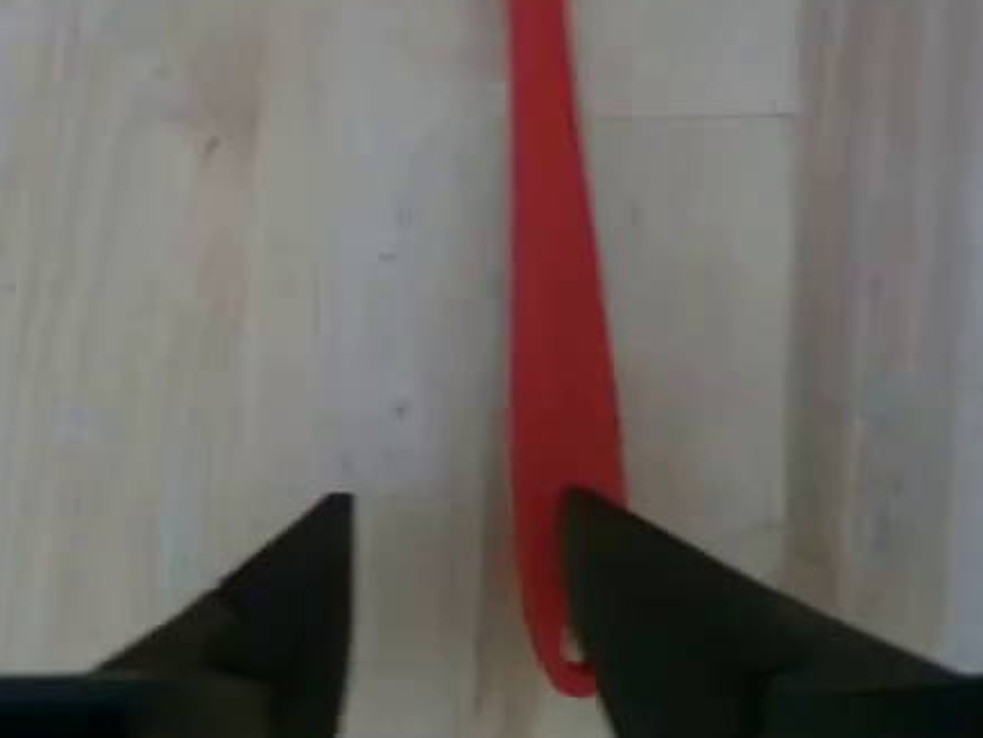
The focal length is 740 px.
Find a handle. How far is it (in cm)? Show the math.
Position in the image: (562, 404)
Edge pixels: (507, 337), (607, 332)
Apparent size = √((607 - 507)² + (337 - 332)²) = 100 px
Physical size ≈ 1.6 cm
Depth = focal length × physical size / apparent size = 740 × 1.6 / 100 = 11.8 cm
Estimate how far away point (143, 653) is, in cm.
6.2
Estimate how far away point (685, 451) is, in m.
0.118
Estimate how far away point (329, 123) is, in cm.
13.4
